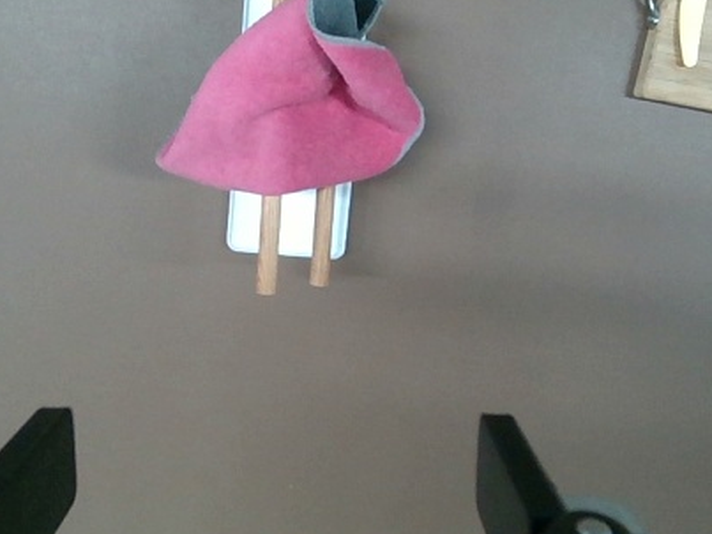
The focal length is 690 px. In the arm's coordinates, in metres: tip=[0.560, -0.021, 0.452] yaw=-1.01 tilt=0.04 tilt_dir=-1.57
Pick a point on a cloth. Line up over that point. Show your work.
Cloth: pixel (306, 105)
Going straight down, the gripper lands at: (291, 216)
Gap right in the image ≈ 0.013 m
Gap up in the image ≈ 0.089 m
Image right, in the arm's axes = (cos(yaw), sin(yaw)) = (cos(-1.01), sin(-1.01)) = (0.532, -0.847)
Image up, in the arm's axes = (-sin(yaw), cos(yaw)) = (0.847, 0.532)
Move = gap right × image right + gap up × image up = 0.013 × (0.532, -0.847) + 0.089 × (0.847, 0.532) = (0.082, 0.036) m
Target = tip + move = (0.560, -0.021) + (0.082, 0.036) = (0.642, 0.015) m
Distance to move = √(0.082² + 0.036²) = 0.090 m
Lined up already (within 0.02 m)? 0.090 ≥ 0.02, so no
